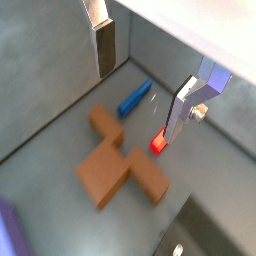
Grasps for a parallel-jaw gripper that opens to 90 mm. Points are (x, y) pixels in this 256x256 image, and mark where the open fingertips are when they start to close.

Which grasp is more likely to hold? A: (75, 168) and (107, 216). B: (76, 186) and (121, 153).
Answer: B

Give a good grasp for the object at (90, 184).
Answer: [[83, 199], [122, 155]]

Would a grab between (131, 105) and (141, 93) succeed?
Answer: No

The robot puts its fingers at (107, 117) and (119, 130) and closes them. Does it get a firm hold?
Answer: No

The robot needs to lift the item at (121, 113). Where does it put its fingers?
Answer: [[129, 89], [136, 119]]

